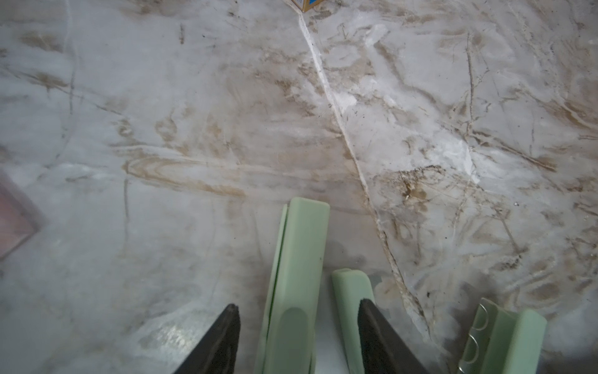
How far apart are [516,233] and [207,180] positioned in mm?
229

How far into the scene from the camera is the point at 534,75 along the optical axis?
20.0cm

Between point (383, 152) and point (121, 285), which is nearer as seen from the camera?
point (121, 285)

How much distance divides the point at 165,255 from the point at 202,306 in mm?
35

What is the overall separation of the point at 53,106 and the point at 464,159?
11.58 inches

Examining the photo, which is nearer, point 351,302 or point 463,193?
point 351,302

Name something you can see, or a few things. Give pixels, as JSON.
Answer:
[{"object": "folded mint pliers", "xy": [295, 246]}]

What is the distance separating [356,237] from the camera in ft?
0.46

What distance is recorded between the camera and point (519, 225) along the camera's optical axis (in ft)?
0.53

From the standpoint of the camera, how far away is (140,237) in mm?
123

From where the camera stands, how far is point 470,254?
0.15 meters

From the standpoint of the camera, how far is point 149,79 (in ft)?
0.49

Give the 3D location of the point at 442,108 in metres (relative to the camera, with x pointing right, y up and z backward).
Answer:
(0.124, 0.067, -0.176)

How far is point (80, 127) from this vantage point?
13.4cm

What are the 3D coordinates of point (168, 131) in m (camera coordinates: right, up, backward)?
(-0.085, 0.039, -0.141)

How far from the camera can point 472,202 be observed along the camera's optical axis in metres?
0.16

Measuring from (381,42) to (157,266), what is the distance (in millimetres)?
234

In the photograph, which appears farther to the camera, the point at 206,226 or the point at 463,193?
the point at 463,193
